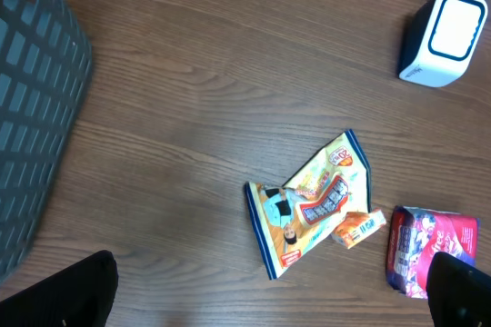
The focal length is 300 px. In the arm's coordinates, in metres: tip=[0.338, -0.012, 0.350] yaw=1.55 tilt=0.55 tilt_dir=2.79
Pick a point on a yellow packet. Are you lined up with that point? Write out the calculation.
Yellow packet: pixel (299, 210)
Going straight down, the gripper lands at: (220, 199)
Error right in the image ≈ 0.109 m
Error up in the image ≈ -0.012 m
Image right, in the arm's axes = (cos(yaw), sin(yaw)) = (cos(1.55), sin(1.55)) = (0.021, 1.000)
Image up, in the arm's axes = (-sin(yaw), cos(yaw)) = (-1.000, 0.021)
Move = error right * image right + error up * image up = 0.109 * (0.021, 1.000) + (-0.012) * (-1.000, 0.021) = (0.014, 0.109) m
Target = tip + move = (0.338, -0.012) + (0.014, 0.109) = (0.352, 0.097) m
Distance to move = sqrt(0.014^2 + 0.109^2) = 0.110 m
Lined up (within 0.02 m)? 0.110 >= 0.02, so no
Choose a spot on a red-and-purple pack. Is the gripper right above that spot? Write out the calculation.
Red-and-purple pack: pixel (428, 231)
Going straight down, the gripper lands at: (220, 199)
Error right in the image ≈ 0.307 m
Error up in the image ≈ -0.043 m
Image right, in the arm's axes = (cos(yaw), sin(yaw)) = (cos(1.55), sin(1.55)) = (0.021, 1.000)
Image up, in the arm's axes = (-sin(yaw), cos(yaw)) = (-1.000, 0.021)
Move = error right * image right + error up * image up = 0.307 * (0.021, 1.000) + (-0.043) * (-1.000, 0.021) = (0.049, 0.306) m
Target = tip + move = (0.338, -0.012) + (0.049, 0.306) = (0.387, 0.294) m
Distance to move = sqrt(0.049^2 + 0.306^2) = 0.310 m
Lined up (within 0.02 m)? 0.310 >= 0.02, so no
